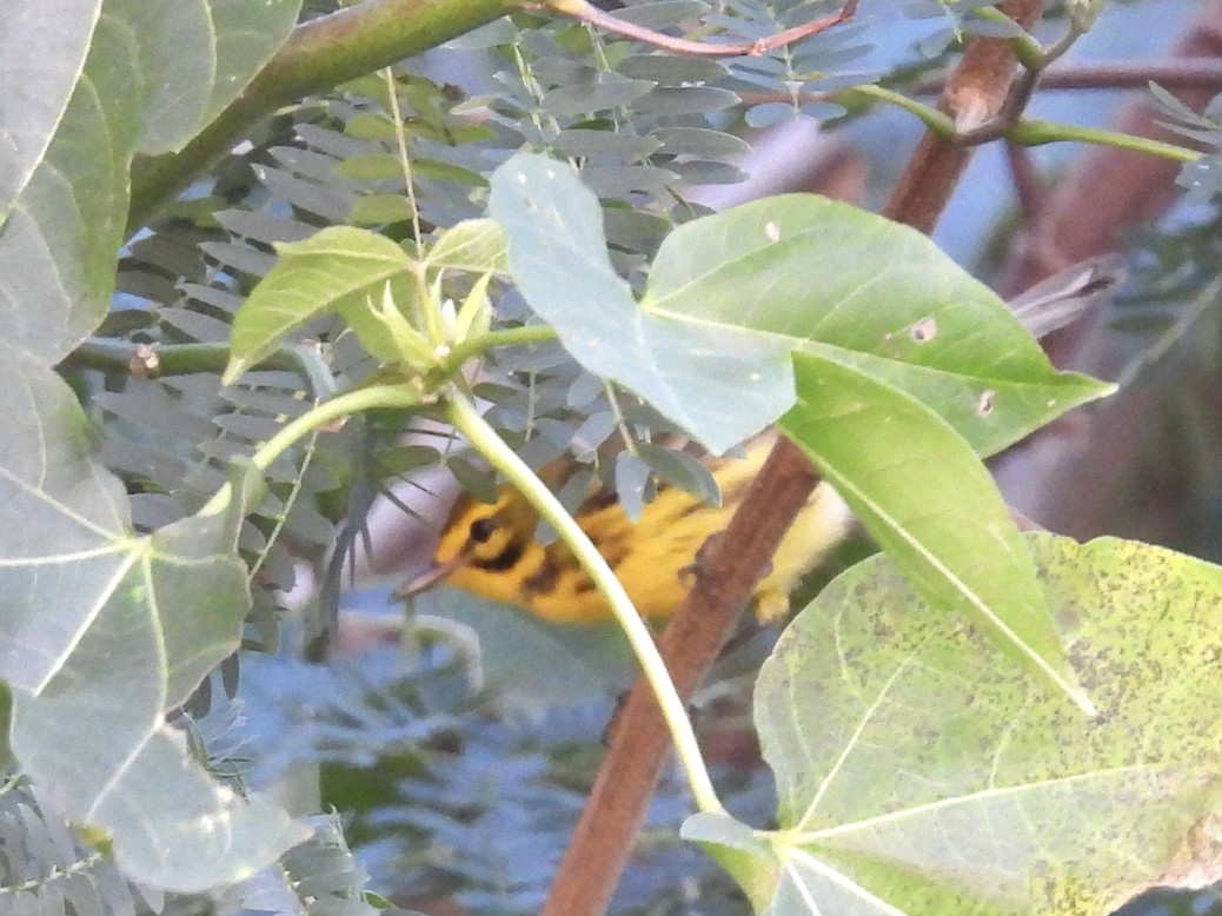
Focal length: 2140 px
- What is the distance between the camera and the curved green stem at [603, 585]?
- ~34.4 centimeters
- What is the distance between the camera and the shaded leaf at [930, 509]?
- ~31.8 centimeters
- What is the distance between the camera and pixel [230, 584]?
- ~32.7 centimeters
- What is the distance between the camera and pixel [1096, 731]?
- ~35.3 centimeters
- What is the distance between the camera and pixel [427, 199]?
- ~44.5 centimeters
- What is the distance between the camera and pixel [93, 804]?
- ~29.8 centimeters
